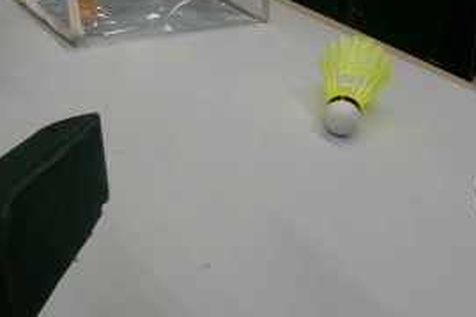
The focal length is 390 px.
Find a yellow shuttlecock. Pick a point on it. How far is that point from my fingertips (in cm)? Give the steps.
Where the fingertips would meet: pixel (289, 126), depth ≈ 11.2 cm
Yellow shuttlecock: pixel (354, 61), depth ≈ 31.8 cm
Forward = object depth - fingertip depth = 31.8 - 11.2 = 20.6 cm
Right of the fingertips ≈ 7.0 cm
Down from the fingertips ≈ -4.2 cm
Total distance = sqrt(forward^2 + right^2 + down^2) = sqrt(20.6^2 + 7.0^2 + (-4.2)^2) = 22.2 cm
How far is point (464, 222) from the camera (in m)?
0.246
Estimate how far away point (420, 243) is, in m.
0.222
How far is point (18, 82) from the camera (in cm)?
27.9
